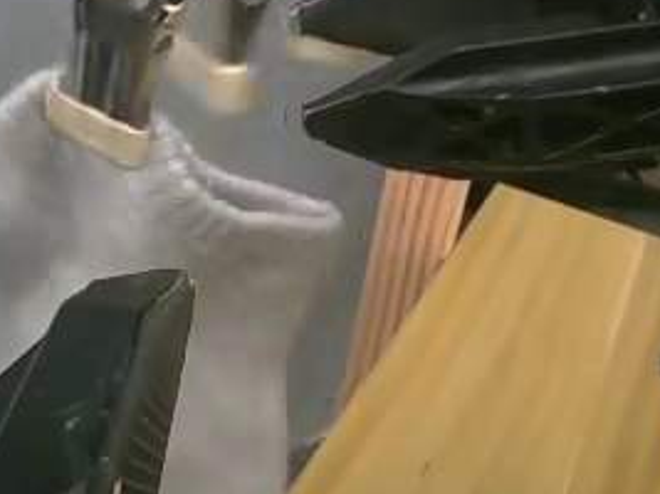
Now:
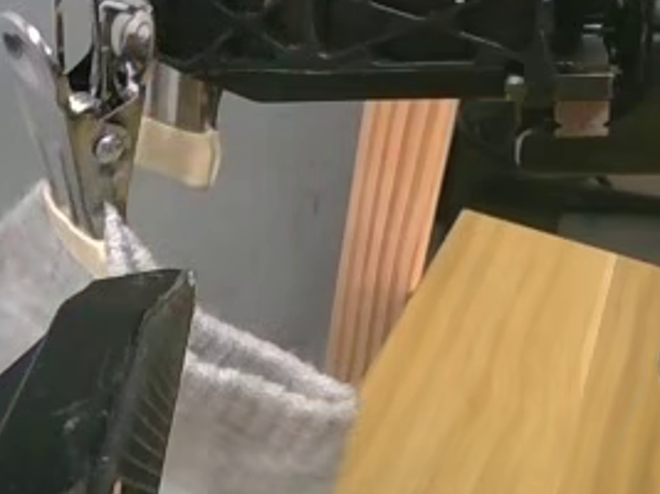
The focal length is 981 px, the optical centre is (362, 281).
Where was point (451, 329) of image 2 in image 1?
[480, 296]
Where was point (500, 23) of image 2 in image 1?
moved
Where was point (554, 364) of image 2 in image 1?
[581, 333]
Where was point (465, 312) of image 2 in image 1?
[495, 280]
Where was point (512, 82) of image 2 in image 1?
moved
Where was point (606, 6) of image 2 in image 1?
moved
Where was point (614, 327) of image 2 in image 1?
[641, 301]
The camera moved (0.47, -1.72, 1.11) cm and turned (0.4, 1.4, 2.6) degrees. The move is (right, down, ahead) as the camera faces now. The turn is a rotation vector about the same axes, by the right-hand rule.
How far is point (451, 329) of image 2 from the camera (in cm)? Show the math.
Match in image 1: (480, 296)
Lens distortion: small
With the camera's turn undone = (480, 296) rotated by (-0.4, -1.4, -2.6) degrees = (456, 298)
Parallax in y = 298 − 329 = -31 px
Pixels from centre = 298 − 281 = 17 px
Depth = (focal length × move down − pixels from centre × move ahead) ÷ parallax = (981 × (-1.72) − 17 × 1.11) ÷ (-31) = (-1687.32 − 18.87) ÷ (-31) = -1706.19 ÷ (-31) = 55.0 cm
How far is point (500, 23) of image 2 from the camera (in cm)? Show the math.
Match in image 1: it moved, so can't triangulate
Depth ≈ 14.8 cm
